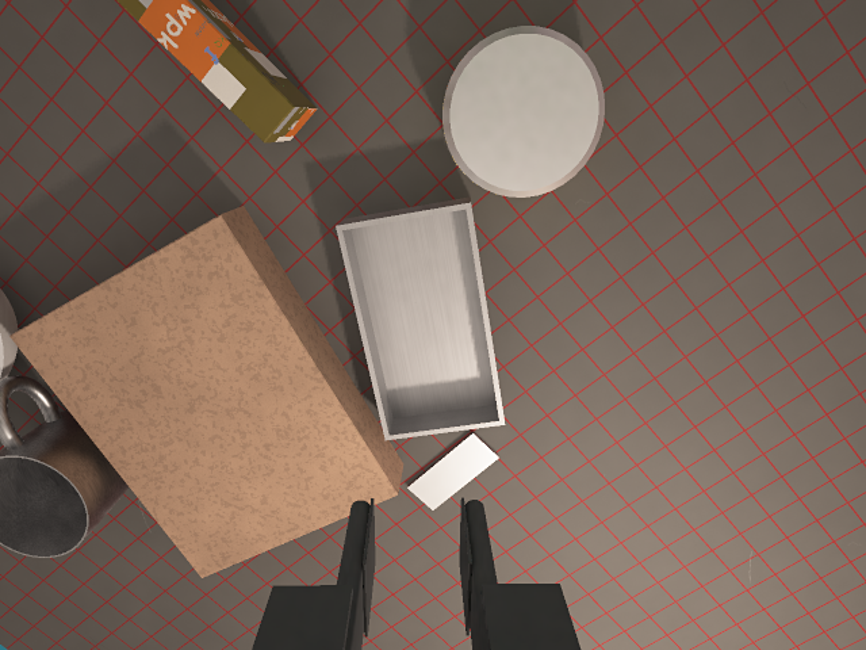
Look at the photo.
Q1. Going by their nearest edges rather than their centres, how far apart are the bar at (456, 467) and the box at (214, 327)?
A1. about 1.5 cm

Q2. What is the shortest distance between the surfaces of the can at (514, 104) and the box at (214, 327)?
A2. about 12.9 cm

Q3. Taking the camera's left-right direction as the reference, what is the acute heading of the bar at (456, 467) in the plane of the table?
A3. about 45°

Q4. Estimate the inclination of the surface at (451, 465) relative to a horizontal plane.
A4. about 0°

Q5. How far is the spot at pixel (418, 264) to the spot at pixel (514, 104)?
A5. about 11.1 cm

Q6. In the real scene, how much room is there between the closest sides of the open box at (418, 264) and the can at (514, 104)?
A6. about 1.0 cm

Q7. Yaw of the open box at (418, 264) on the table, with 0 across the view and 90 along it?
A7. about 80°

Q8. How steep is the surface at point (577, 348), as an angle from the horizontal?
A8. about 0°

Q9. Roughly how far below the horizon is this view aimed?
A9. about 70°

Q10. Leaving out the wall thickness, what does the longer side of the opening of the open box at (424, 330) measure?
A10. about 13.6 cm

